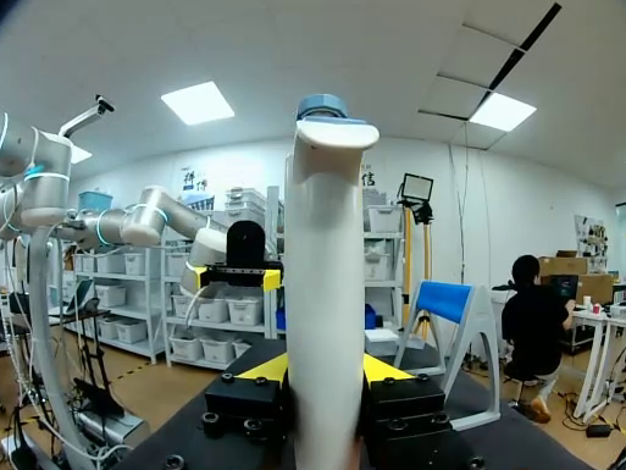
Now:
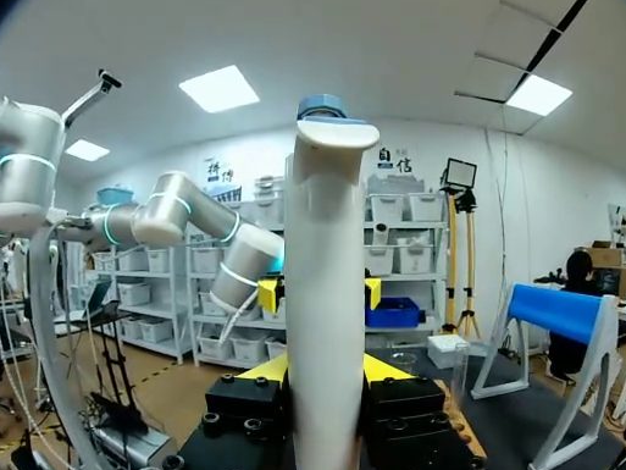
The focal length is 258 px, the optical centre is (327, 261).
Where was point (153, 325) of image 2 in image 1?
[128, 326]
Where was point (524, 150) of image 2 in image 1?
[486, 164]
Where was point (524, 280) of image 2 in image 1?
[484, 287]
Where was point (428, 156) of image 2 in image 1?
[392, 170]
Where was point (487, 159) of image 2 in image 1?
[449, 173]
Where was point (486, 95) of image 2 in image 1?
[449, 113]
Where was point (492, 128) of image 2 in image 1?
[455, 144]
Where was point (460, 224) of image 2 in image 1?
[418, 234]
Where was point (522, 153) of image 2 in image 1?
[485, 167]
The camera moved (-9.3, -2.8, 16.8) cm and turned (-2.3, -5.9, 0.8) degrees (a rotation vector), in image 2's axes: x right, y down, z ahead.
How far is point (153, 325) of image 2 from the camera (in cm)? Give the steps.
In image 1: (128, 326)
Lens distortion: too large to triangulate
Depth by eye ≈ 240.4 cm
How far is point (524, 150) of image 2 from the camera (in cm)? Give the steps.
In image 1: (486, 164)
Lens distortion: too large to triangulate
Depth by eye ≈ 227.1 cm
